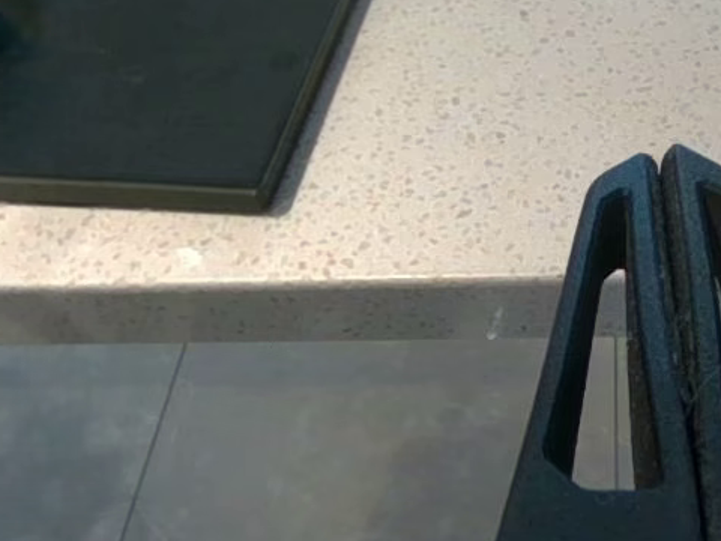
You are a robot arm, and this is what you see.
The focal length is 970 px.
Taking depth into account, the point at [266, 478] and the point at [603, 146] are 890 millimeters apart.
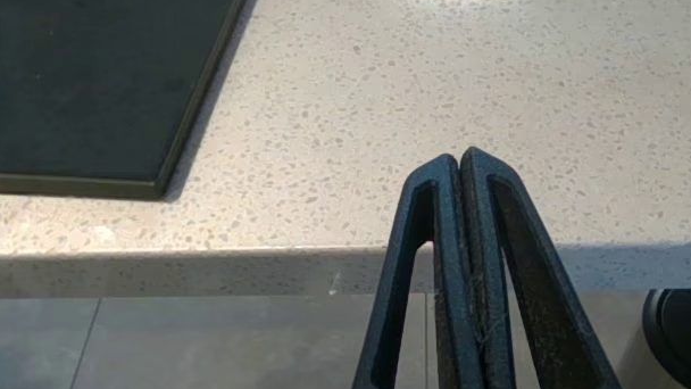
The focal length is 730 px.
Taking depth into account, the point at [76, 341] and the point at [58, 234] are 938 millimeters apart.
